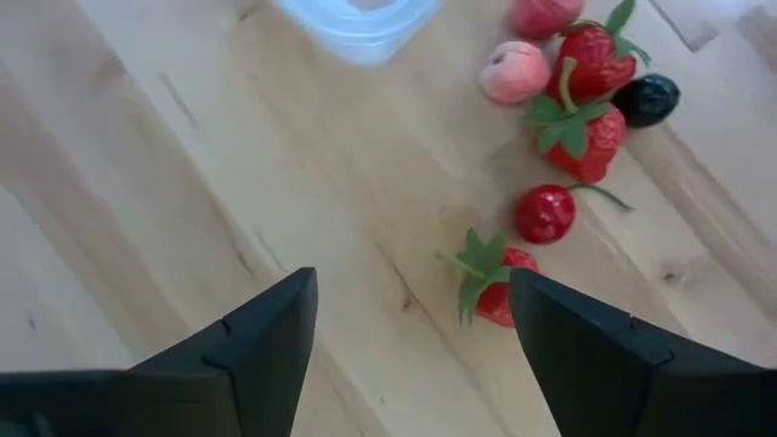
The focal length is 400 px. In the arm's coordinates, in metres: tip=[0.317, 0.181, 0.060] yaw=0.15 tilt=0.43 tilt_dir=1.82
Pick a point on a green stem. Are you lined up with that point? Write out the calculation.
Green stem: pixel (600, 189)
Spot straight below the gripper: (416, 269)
Offset right in the image: about 0.085 m
Offset up in the image: about 0.037 m
Image right, in the arm's axes = (cos(yaw), sin(yaw)) = (cos(0.15), sin(0.15)) = (0.989, 0.149)
Image up, in the arm's axes = (-sin(yaw), cos(yaw)) = (-0.149, 0.989)
Move = offset right * image right + offset up * image up = 0.085 * (0.989, 0.149) + 0.037 * (-0.149, 0.989) = (0.079, 0.049) m
Goal = tip + move = (0.317, 0.181) + (0.079, 0.049) = (0.396, 0.230) m
Length of the move = sqrt(0.079^2 + 0.049^2) = 0.093 m
Lined up (within 0.02 m)? 0.093 >= 0.02, so no
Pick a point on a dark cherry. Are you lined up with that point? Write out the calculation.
Dark cherry: pixel (646, 98)
Spot straight below the gripper: (416, 269)
Offset right in the image: about 0.098 m
Offset up in the image: about 0.073 m
Image right, in the arm's axes = (cos(yaw), sin(yaw)) = (cos(0.15), sin(0.15)) = (0.989, 0.149)
Image up, in the arm's axes = (-sin(yaw), cos(yaw)) = (-0.149, 0.989)
Move = offset right * image right + offset up * image up = 0.098 * (0.989, 0.149) + 0.073 * (-0.149, 0.989) = (0.086, 0.087) m
Goal = tip + move = (0.317, 0.181) + (0.086, 0.087) = (0.403, 0.268) m
Length of the move = sqrt(0.086^2 + 0.087^2) = 0.122 m
Lined up (within 0.02 m)? 0.122 >= 0.02, so no
